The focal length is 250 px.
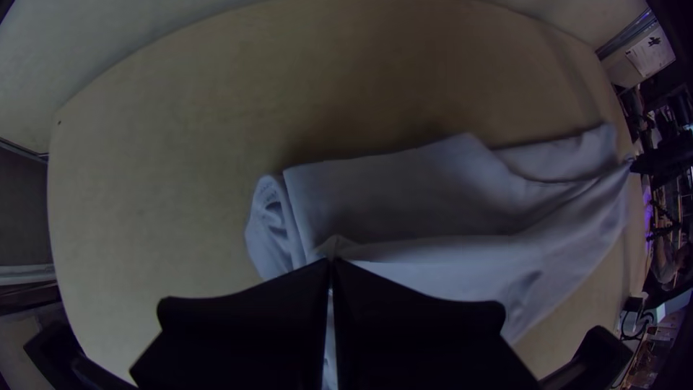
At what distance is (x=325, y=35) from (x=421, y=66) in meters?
0.10

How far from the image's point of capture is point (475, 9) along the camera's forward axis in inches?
9.58

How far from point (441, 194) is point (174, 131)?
0.23 meters

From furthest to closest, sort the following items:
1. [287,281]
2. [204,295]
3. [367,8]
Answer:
[367,8] → [204,295] → [287,281]

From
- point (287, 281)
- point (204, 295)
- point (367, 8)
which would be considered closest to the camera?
point (287, 281)

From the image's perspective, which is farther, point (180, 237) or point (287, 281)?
point (180, 237)

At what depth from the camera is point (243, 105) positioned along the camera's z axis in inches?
7.47

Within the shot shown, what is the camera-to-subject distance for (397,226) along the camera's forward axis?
16.7 centimetres

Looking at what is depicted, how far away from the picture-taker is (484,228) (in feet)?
0.58

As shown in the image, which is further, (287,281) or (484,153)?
(484,153)

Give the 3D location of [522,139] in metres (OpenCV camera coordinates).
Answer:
(0.209, -0.065, 0.208)

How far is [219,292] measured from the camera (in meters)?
0.17

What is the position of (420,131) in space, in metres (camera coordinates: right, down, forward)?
(0.076, -0.056, 0.198)

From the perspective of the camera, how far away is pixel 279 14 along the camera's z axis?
0.21 m

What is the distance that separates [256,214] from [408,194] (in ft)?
0.35

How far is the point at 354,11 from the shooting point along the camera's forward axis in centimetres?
21.5

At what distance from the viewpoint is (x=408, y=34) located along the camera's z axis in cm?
21.6

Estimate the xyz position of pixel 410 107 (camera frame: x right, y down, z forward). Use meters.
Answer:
(0.069, -0.079, 0.201)

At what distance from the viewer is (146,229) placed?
170mm

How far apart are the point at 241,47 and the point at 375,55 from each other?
129mm

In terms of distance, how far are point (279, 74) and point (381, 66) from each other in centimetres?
9.3

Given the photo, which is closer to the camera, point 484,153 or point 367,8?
point 484,153

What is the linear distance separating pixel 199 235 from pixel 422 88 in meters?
0.23
